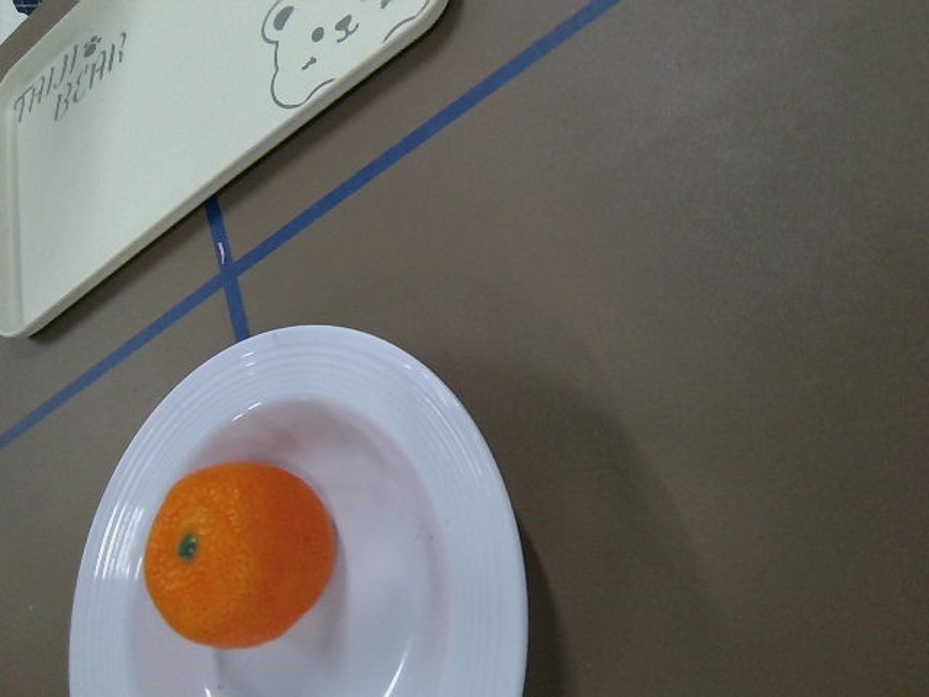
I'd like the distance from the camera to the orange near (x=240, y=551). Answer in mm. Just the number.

243

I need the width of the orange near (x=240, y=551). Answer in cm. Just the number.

7.0

